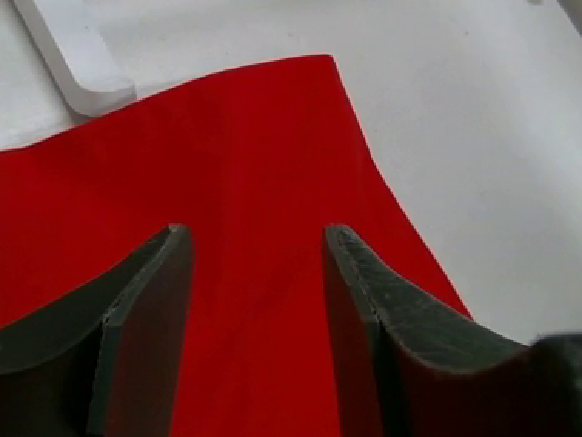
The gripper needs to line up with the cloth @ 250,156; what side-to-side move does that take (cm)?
0.9 cm left.
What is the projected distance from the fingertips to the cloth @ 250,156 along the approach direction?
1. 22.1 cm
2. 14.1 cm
2
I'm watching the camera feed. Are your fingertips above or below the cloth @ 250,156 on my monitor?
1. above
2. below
2
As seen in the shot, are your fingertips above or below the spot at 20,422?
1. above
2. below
1
